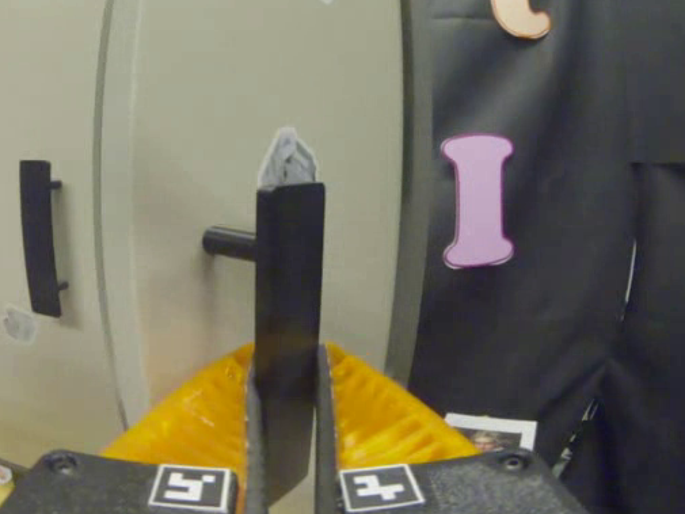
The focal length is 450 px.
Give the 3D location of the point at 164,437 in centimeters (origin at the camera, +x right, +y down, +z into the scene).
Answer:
(-3.9, 5.0, 8.9)

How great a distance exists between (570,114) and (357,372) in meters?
0.967

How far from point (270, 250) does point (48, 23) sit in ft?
1.152

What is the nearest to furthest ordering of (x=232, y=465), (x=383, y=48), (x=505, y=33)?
1. (x=232, y=465)
2. (x=383, y=48)
3. (x=505, y=33)

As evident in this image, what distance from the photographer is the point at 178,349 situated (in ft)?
0.423

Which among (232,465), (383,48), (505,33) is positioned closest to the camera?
(232,465)

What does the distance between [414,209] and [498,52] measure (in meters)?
0.741

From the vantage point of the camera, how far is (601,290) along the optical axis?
0.952 m

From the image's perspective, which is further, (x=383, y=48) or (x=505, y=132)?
(x=505, y=132)

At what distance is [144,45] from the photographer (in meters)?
0.097

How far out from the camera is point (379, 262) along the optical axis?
29.8 centimetres

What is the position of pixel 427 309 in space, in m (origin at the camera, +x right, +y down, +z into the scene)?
(0.189, 0.136, 0.948)

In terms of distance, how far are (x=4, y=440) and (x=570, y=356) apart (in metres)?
1.175

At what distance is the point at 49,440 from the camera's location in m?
0.385

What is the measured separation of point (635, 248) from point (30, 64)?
1.213 m

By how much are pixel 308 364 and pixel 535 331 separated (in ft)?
3.221

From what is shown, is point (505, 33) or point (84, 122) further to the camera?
point (505, 33)

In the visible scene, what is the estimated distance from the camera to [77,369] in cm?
35.7

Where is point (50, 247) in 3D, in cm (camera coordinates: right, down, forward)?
(-22.6, 0.1, 28.7)

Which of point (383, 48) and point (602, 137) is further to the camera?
point (602, 137)

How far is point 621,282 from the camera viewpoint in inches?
37.26

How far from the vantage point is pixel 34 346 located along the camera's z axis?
1.138 ft

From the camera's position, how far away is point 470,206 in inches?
34.91
